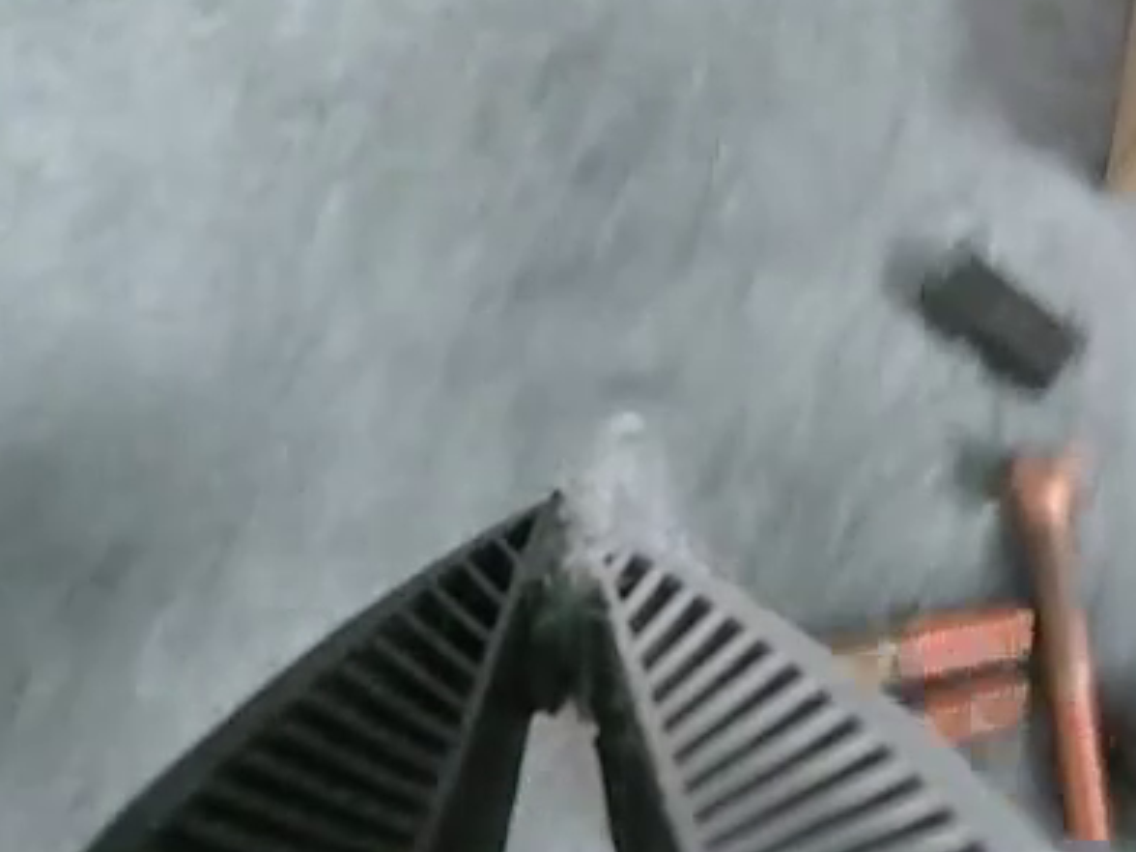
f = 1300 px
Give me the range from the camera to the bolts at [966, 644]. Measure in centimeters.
about 24.1 centimeters

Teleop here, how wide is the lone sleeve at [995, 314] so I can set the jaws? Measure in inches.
about 0.6 inches

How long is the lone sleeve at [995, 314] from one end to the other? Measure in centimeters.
about 3.3 centimeters

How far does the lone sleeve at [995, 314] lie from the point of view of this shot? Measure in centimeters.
about 26.7 centimeters

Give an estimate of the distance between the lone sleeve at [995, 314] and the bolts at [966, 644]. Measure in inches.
about 2.7 inches

